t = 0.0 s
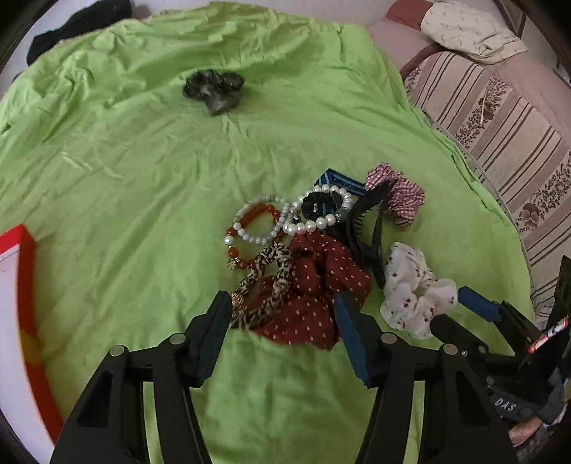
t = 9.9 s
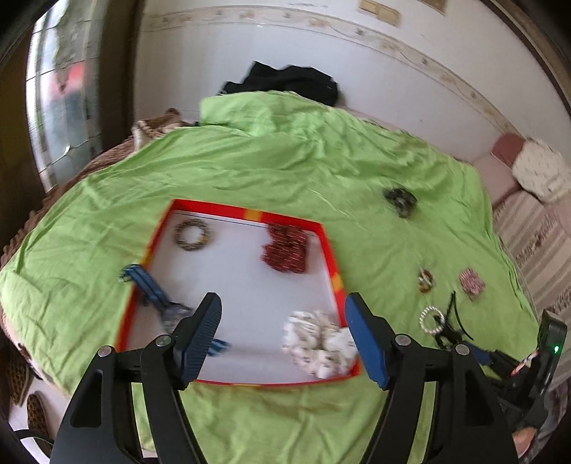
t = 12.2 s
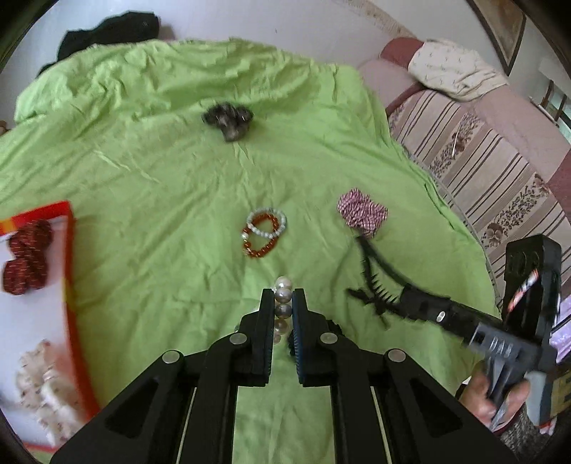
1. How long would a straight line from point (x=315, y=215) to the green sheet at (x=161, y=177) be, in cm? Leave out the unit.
23.3
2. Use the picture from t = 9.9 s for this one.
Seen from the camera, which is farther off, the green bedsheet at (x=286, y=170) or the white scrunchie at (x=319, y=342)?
green bedsheet
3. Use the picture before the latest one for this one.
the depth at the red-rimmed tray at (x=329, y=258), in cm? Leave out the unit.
34.1
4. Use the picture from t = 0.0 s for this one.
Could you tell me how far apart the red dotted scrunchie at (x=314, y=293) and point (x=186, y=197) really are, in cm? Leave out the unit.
14.1
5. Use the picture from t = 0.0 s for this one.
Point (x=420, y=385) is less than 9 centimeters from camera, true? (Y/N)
N
